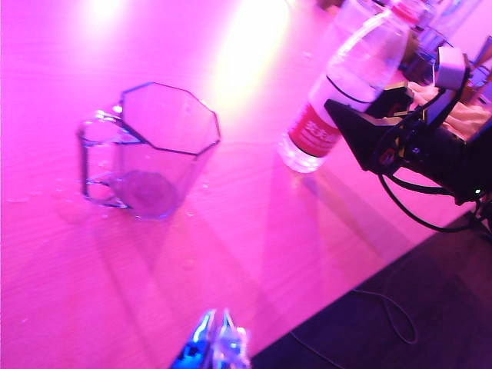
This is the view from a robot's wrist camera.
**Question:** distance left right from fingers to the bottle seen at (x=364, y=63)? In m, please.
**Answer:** Right by 0.124m

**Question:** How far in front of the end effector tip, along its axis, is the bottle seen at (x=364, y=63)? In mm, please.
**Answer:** Approx. 320mm

